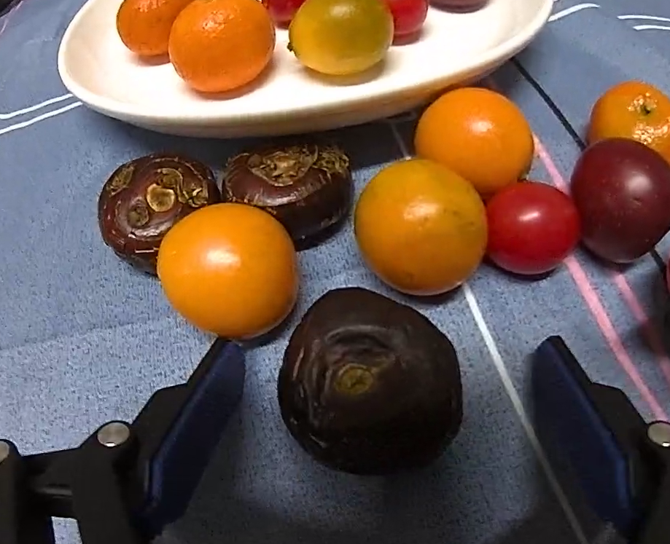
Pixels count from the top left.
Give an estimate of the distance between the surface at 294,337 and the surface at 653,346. around 4.2 in
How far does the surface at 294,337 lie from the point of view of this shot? around 4.2 in
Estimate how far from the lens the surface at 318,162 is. around 5.3 in
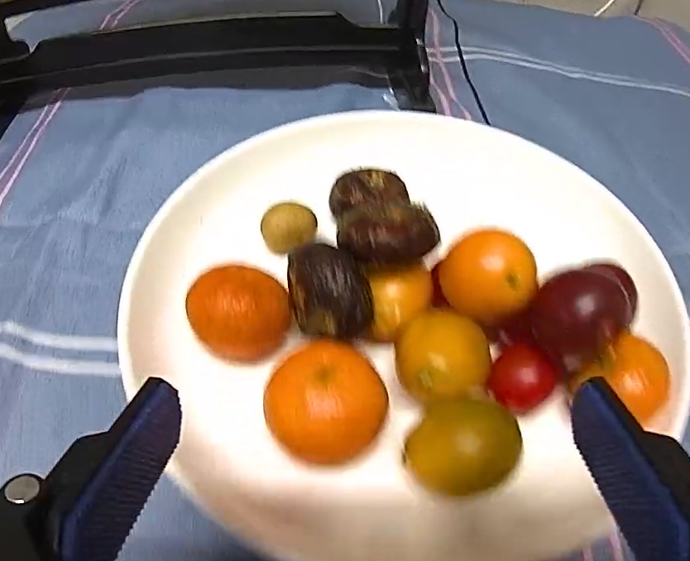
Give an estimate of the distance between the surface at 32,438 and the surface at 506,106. around 15.3 in
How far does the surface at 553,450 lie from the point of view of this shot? around 7.4 in
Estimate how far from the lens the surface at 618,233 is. around 9.5 in
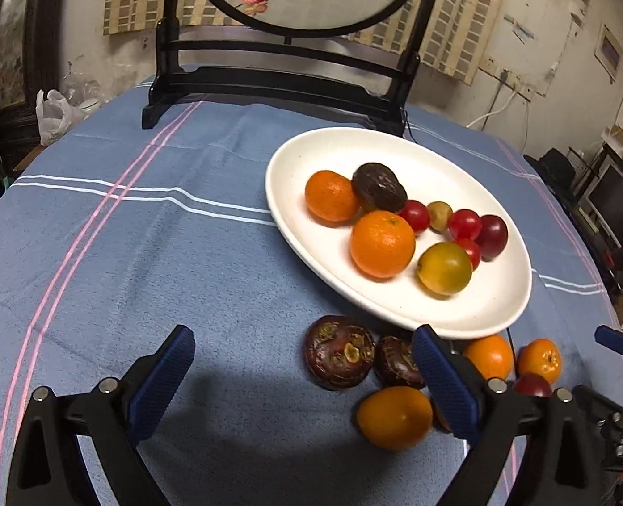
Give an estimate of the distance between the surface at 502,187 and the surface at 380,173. around 13.8 in
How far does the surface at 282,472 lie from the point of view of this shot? around 4.0 in
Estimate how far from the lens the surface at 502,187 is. around 15.1 in
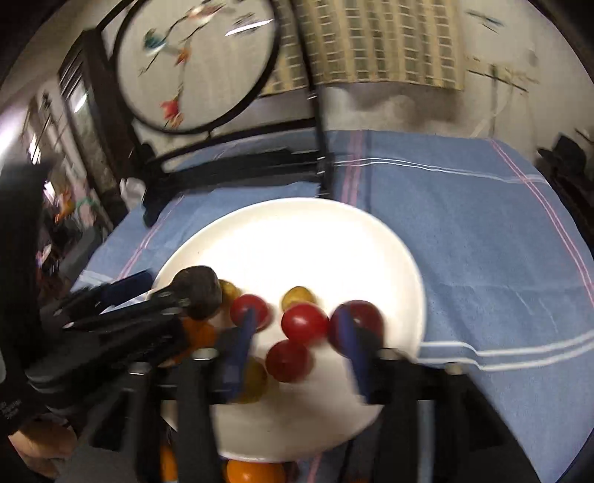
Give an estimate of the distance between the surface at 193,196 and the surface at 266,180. around 5.8 in
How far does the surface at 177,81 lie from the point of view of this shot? around 9.2 in
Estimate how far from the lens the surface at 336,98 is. around 30.7 in
